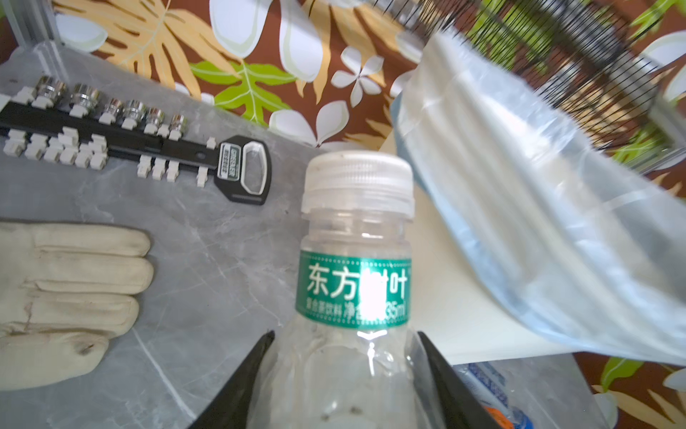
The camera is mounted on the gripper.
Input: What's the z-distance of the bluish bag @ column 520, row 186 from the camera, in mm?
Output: 107 mm
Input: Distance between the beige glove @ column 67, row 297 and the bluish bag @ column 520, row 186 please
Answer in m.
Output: 0.359 m
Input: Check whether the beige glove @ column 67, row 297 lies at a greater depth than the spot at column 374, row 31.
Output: No
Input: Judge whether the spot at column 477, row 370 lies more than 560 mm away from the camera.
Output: No
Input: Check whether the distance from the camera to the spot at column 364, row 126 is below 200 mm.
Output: No
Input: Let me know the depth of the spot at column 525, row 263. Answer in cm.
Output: 10.5 cm
